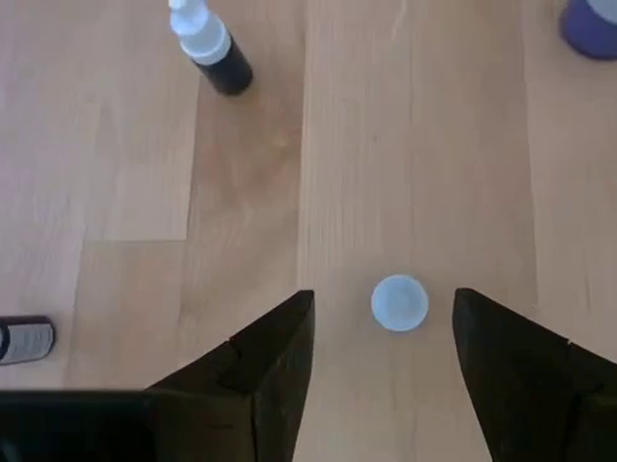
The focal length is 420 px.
[request] Estimate depth: the surface at (374, 397). I need it in centimeters. A rough figure will do.
[reply] About 15 centimetres.
[request] Estimate depth: the surface at (577, 181). I need it in centimeters. A rough figure will do.
[reply] About 15 centimetres.
[request] So how far away from us is the surface at (36, 59) in this picture? I need it in centimeters. A rough figure will do.
[reply] About 21 centimetres.
[request] Is the surface at (478, 339) more than 4 centimetres from where the picture was taken?
[reply] Yes.
[request] How far away does the surface at (323, 294) sit from the point where this was shot? I need it in centimeters. A rough figure will do.
[reply] About 16 centimetres.
[request] If I'm looking through this camera, how far away is the surface at (444, 78)? I need it in centimeters. A rough figure will do.
[reply] About 17 centimetres.
[request] Any idea how far the surface at (444, 78) is from the surface at (478, 339)? I need it in centimeters. A rough figure will do.
[reply] About 12 centimetres.
